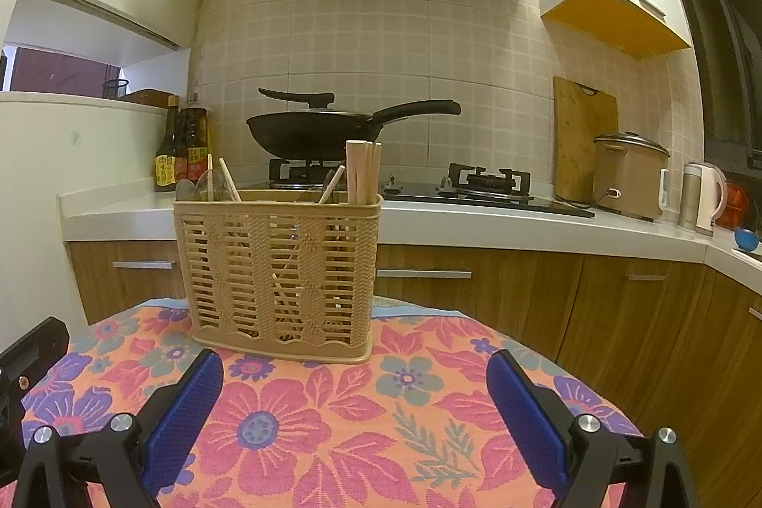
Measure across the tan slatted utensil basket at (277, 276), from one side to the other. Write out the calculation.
True span ≈ 16.2 cm
Edges: (267, 354), (278, 189)
Span in pixels = √((278 - 267)² + (354 - 189)²) = 165 px
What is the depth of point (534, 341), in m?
0.54
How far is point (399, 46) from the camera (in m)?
0.88
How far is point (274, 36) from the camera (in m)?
0.86
